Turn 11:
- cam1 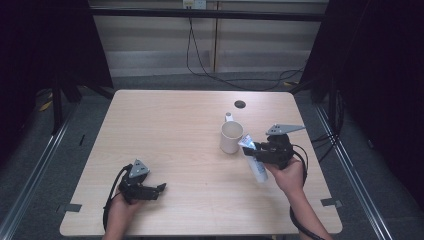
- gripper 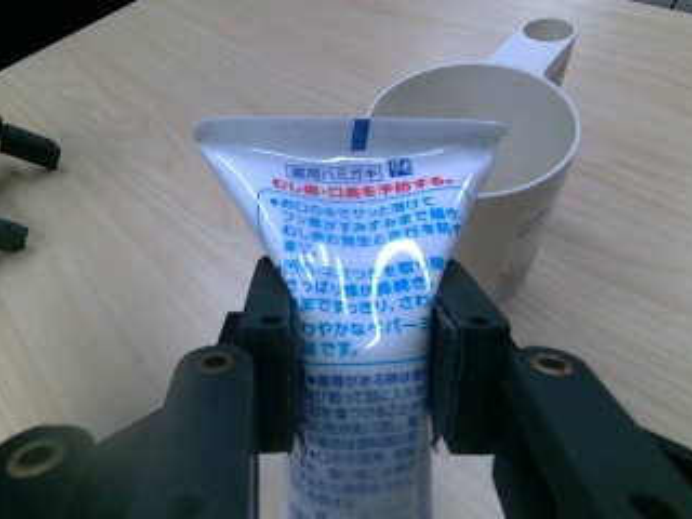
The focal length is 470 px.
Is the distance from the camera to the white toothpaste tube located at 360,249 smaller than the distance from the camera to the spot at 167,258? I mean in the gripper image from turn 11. yes
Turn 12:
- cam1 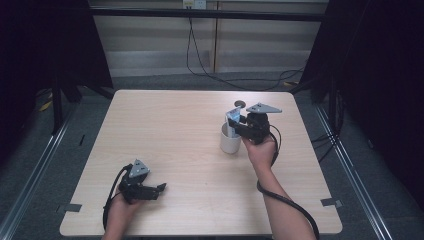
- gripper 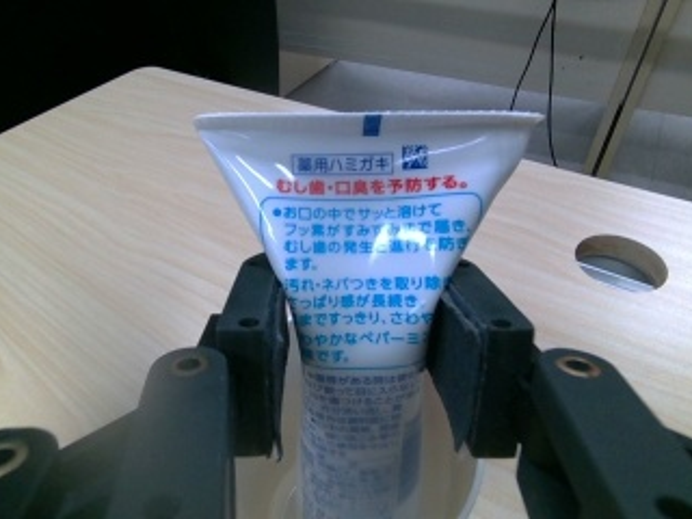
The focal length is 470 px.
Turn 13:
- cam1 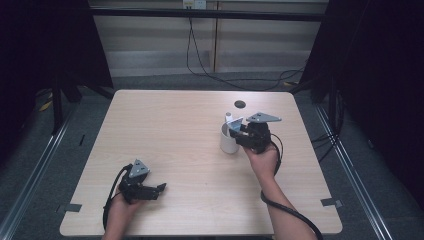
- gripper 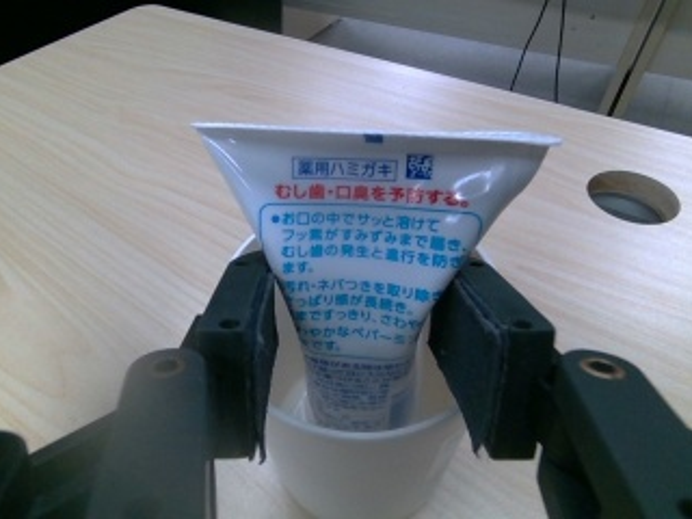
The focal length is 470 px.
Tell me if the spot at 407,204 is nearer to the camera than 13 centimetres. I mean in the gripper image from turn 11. yes
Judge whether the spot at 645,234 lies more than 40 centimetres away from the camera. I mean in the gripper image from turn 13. no
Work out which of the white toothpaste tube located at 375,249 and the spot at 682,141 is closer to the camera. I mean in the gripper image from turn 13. the white toothpaste tube located at 375,249
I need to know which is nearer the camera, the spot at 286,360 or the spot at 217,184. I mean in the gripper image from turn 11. the spot at 286,360
